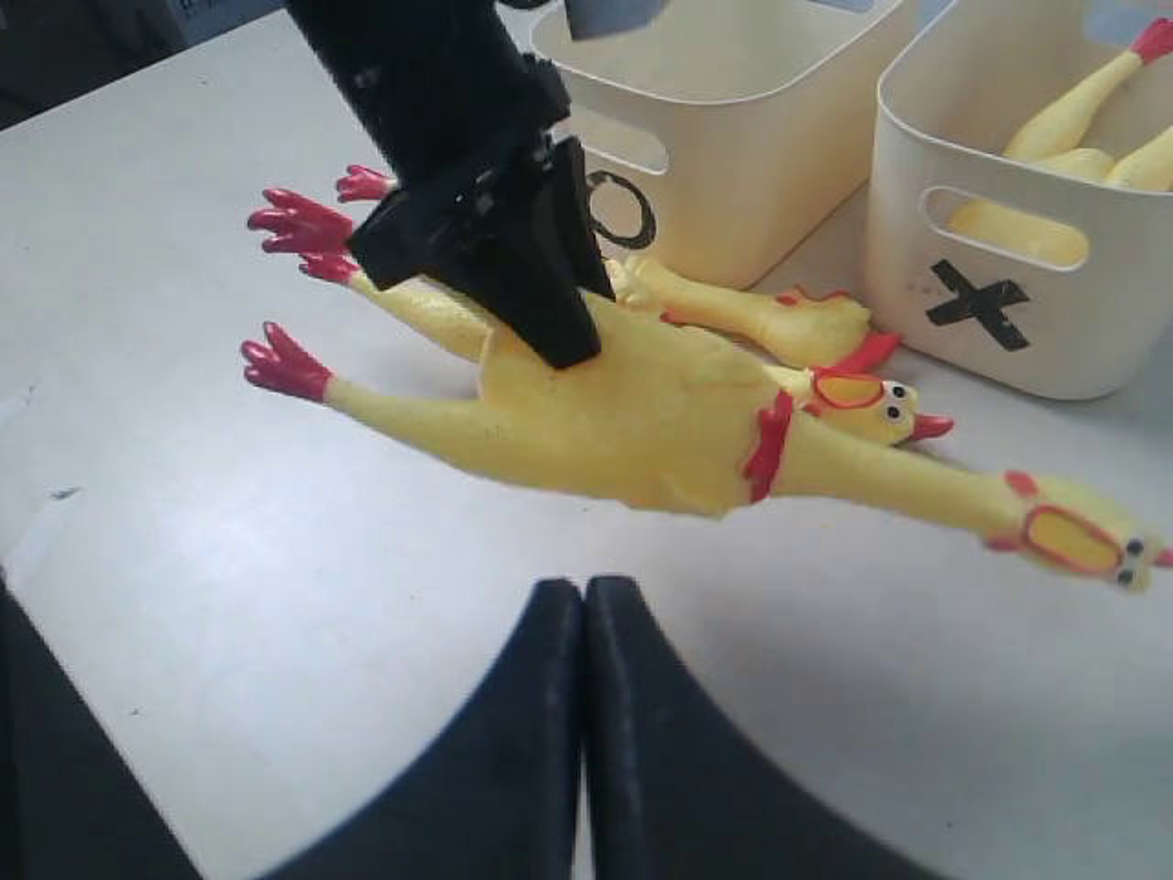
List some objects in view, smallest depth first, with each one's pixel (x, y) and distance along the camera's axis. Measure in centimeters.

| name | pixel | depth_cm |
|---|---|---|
| beige plastic bin | [717, 136] | 48.5 |
| beige plastic bin | [957, 94] | 56.3 |

